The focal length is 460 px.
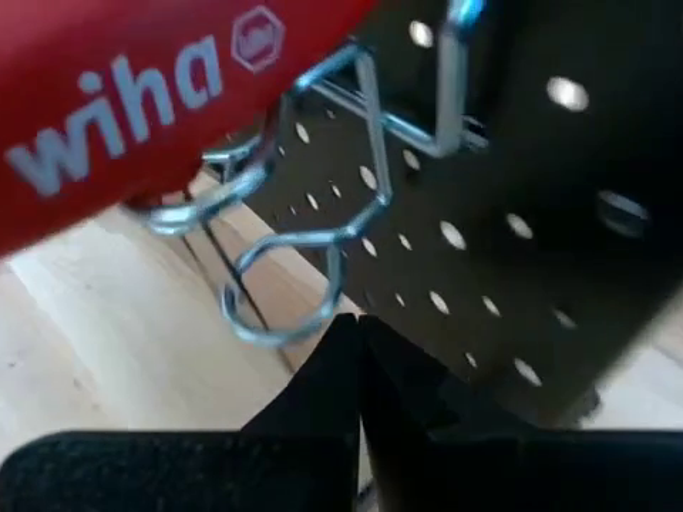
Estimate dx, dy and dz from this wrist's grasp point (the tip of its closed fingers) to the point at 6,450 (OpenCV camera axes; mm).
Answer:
(-128, 52, 51)

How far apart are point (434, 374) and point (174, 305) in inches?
5.91

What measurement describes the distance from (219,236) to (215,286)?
0.03m

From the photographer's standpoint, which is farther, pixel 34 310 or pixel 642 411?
pixel 34 310

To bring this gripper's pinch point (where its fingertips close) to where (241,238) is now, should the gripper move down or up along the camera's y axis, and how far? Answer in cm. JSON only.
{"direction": "up", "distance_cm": 2.8}

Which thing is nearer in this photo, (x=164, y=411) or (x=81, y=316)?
(x=164, y=411)

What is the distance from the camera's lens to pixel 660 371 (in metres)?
0.17

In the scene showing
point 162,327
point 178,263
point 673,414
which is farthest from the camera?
point 178,263

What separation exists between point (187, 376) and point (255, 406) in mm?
31

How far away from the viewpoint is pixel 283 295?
0.20 meters

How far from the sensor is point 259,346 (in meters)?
0.18

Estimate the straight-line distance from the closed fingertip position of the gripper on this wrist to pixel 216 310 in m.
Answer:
0.10

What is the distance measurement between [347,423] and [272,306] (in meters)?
0.14

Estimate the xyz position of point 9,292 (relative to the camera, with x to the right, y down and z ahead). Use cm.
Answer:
(-15.7, 1.7, 20.8)

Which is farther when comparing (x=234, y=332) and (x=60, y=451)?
(x=234, y=332)

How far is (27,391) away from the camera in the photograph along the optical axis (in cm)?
17.5

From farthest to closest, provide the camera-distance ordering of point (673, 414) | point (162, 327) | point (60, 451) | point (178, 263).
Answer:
point (178, 263) → point (162, 327) → point (673, 414) → point (60, 451)

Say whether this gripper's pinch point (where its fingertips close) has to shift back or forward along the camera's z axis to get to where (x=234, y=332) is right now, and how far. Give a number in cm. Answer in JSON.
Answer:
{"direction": "forward", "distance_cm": 7.5}

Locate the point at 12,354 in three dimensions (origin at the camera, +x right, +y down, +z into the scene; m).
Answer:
(-0.140, 0.042, 0.186)

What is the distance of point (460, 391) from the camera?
0.07 m

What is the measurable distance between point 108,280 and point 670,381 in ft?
0.75

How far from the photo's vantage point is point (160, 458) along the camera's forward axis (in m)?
0.03

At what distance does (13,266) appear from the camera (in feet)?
0.71

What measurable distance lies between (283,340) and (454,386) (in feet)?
0.37

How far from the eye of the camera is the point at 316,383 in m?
0.07

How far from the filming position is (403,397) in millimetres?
68

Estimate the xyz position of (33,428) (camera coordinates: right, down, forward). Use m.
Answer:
(-0.116, 0.065, 0.165)
